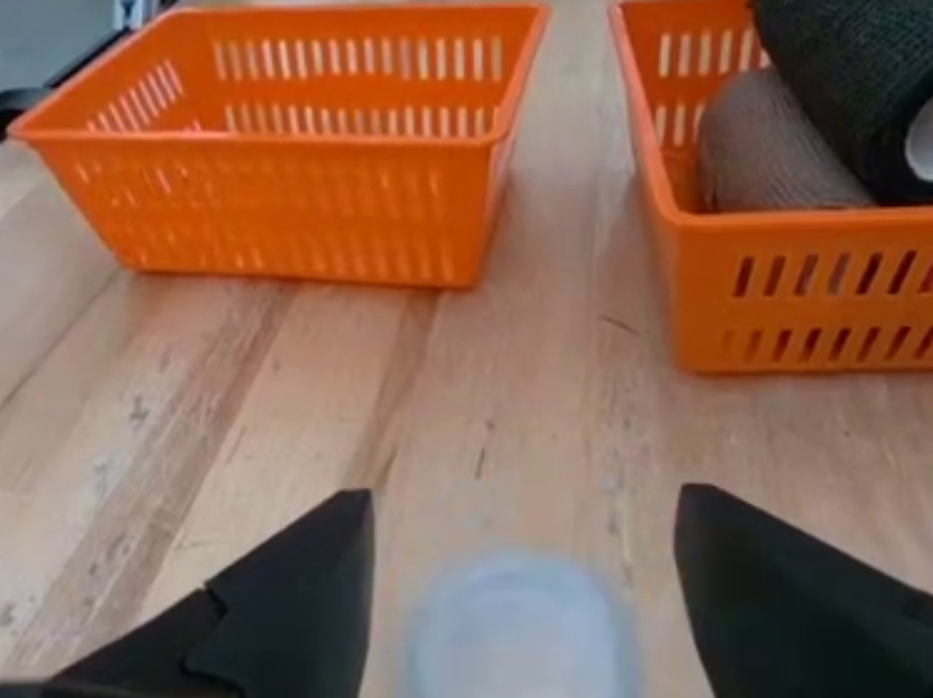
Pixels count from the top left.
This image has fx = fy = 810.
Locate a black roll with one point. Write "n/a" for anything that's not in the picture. 884,58
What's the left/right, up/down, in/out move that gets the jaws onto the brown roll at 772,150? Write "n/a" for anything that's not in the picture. 8.2 cm to the right, 3.7 cm up, 14.0 cm forward.
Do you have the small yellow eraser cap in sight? No.
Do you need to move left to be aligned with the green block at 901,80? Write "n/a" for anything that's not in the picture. n/a
